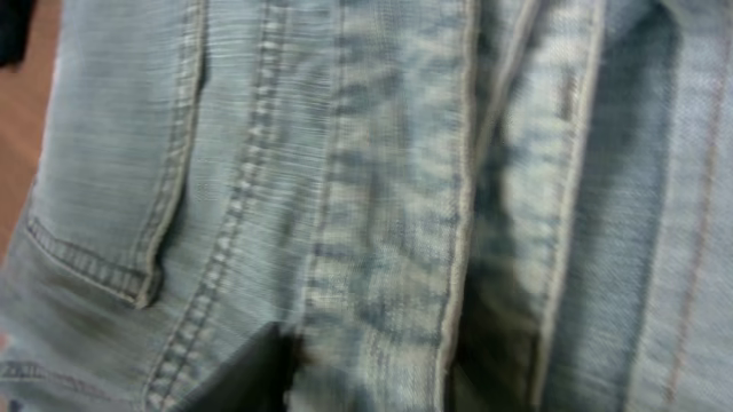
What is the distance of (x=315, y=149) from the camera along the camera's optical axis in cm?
11.8

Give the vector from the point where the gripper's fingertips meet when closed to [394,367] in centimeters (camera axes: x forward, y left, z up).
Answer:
(0.0, -0.8, -0.7)

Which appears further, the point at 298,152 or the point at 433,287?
the point at 298,152

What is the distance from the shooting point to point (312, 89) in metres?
0.119

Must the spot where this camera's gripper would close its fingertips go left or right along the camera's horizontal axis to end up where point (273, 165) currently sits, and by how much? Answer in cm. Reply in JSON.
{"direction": "left", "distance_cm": 3.0}

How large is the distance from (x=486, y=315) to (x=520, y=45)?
0.222 feet

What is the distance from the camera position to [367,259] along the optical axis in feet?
0.348

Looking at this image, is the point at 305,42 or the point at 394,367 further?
the point at 305,42

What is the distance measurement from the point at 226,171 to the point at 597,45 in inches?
4.63

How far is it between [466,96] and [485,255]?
40 millimetres

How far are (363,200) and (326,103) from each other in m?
0.033

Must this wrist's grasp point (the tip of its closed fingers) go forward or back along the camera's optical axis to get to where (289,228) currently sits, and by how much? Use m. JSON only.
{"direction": "forward", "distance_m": 0.026}

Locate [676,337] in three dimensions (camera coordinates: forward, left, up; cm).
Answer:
(8.3, -7.0, -3.0)

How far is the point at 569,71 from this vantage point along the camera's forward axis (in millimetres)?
87

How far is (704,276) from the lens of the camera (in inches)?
3.17

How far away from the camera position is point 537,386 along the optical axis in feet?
0.306

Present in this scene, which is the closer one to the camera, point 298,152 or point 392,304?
point 392,304

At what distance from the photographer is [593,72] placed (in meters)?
0.085

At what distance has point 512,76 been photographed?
0.091 meters

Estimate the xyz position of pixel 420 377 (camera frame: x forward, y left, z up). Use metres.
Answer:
(0.092, -0.014, -0.043)

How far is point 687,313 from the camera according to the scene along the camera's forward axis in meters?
0.082

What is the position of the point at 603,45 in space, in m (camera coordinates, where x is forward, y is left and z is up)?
(0.085, -0.055, 0.037)

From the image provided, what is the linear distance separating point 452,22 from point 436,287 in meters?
0.069

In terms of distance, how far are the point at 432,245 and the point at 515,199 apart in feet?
0.077

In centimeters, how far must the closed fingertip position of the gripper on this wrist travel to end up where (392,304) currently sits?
1.2
